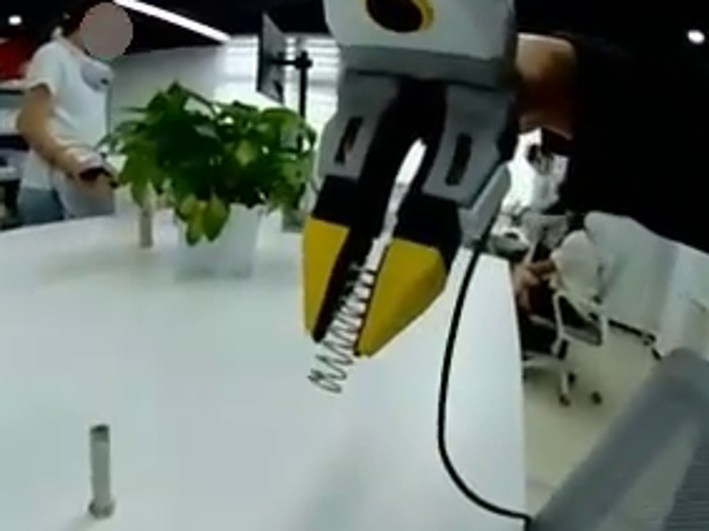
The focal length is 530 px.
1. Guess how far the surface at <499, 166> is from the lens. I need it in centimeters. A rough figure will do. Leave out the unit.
21
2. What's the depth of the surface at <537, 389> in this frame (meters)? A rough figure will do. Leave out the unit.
3.08
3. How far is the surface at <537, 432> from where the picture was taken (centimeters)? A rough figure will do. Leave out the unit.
248
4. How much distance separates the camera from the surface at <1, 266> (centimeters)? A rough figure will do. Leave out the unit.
79
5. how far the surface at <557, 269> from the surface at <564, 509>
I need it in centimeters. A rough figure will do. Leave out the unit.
289
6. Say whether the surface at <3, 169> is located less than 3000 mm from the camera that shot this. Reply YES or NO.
NO
